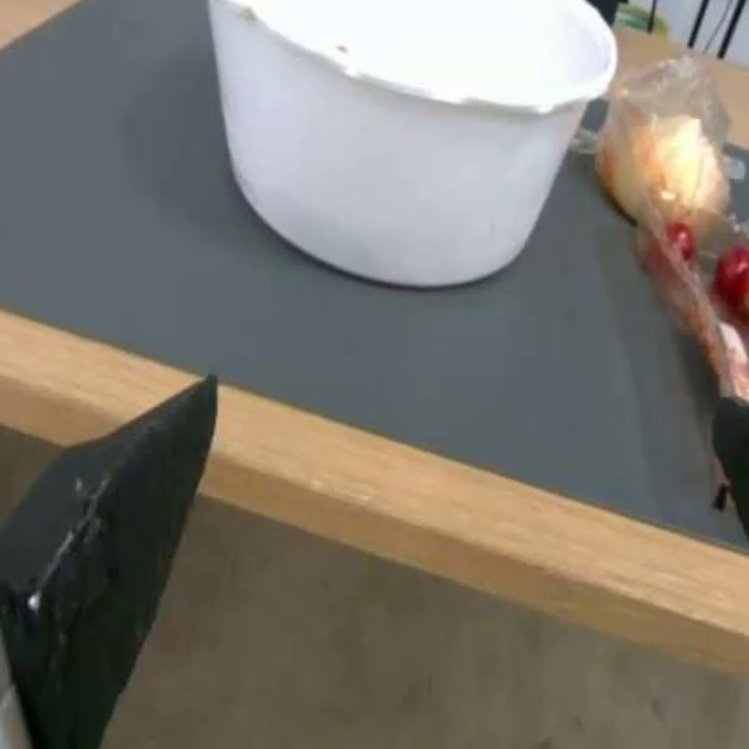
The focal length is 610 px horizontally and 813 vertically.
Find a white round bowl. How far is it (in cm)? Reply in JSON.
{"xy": [406, 98], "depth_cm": 24.2}
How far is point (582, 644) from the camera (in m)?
1.135
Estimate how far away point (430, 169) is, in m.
0.267
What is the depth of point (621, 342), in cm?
33.0
